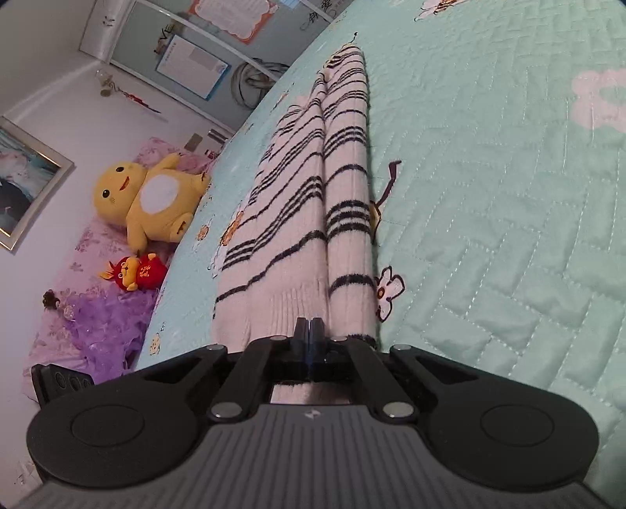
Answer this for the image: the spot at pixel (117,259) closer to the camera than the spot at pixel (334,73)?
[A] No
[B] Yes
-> [A] No
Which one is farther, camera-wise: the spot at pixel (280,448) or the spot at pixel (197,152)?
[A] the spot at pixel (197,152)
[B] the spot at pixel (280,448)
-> [A] the spot at pixel (197,152)
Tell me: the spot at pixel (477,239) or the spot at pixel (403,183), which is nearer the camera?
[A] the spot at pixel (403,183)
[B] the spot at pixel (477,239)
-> [B] the spot at pixel (477,239)
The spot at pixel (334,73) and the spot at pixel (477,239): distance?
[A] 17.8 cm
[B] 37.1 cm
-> [B] 37.1 cm
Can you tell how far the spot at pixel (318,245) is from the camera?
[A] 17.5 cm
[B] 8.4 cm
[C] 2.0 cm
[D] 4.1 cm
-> [A] 17.5 cm
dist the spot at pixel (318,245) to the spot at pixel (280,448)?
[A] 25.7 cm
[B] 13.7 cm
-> [B] 13.7 cm
